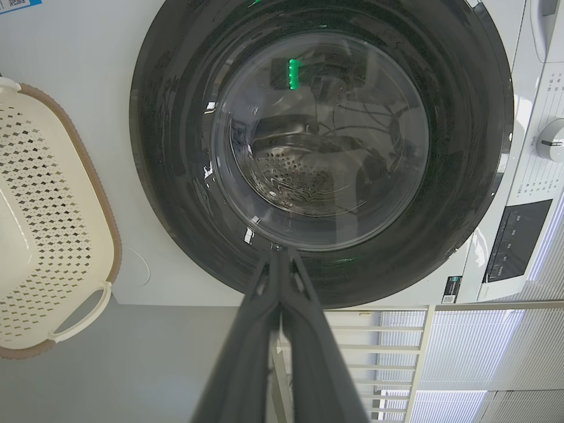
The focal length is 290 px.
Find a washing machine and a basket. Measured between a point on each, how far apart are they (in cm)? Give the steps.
Washing machine: at (308, 125), depth: about 38.4 cm
Basket: at (18, 245), depth: about 39.7 cm
Gap in the image plane: about 44.6 cm
Depth gap = 39.7 - 38.4 = 1.3 cm
Distance = sqrt(gap in the image plane^2 + depth gap^2) = sqrt(44.6^2 + 1.3^2) = 44.6 cm
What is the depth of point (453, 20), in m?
0.271
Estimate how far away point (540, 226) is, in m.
0.400
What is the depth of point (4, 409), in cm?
35.8
